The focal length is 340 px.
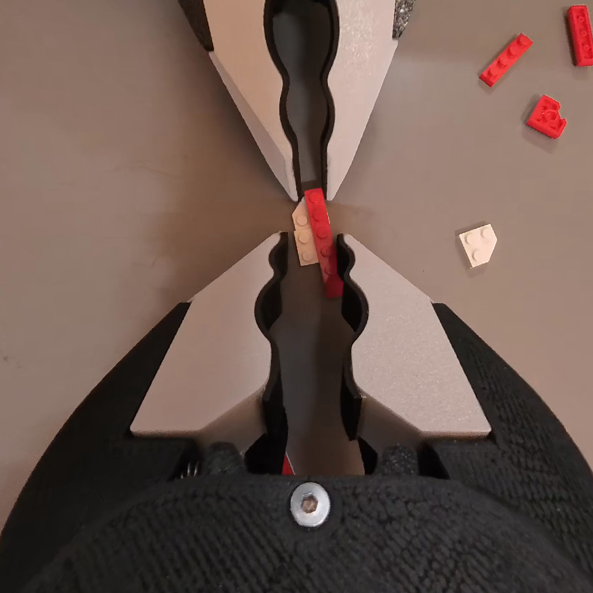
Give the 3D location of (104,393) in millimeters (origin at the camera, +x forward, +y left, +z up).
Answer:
(75, 39, -19)

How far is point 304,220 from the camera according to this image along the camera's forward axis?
153 mm

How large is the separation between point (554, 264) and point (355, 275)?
110 millimetres

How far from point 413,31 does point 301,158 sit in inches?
3.56

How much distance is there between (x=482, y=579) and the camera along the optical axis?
4.5 centimetres

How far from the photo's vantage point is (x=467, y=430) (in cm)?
6.5

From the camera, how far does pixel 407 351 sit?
0.08 metres

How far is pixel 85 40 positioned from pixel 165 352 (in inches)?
7.04

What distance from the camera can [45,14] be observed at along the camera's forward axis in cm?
16.7

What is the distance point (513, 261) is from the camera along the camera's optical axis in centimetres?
15.1

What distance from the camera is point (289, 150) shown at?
5.12 inches

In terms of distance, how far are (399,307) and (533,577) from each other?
0.191ft

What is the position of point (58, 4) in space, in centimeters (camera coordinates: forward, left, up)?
(16.7, 12.0, 14.9)

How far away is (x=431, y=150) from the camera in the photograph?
156mm

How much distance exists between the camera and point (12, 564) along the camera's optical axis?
0.05m

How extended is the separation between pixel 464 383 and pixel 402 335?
0.058ft

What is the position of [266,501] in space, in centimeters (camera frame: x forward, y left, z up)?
(5.4, 0.4, -3.0)
